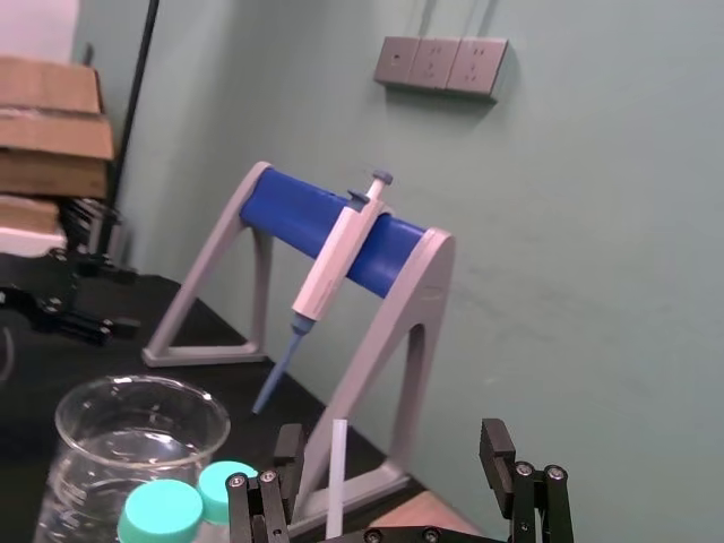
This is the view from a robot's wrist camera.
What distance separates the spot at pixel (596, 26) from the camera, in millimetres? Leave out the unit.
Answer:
650
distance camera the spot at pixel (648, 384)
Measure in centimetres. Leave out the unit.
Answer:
59.0
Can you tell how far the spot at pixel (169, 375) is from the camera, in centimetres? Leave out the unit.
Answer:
53.0
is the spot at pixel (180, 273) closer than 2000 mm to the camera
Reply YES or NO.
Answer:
YES
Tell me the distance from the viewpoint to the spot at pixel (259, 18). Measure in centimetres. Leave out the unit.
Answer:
116.8
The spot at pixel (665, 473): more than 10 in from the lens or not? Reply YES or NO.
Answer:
YES
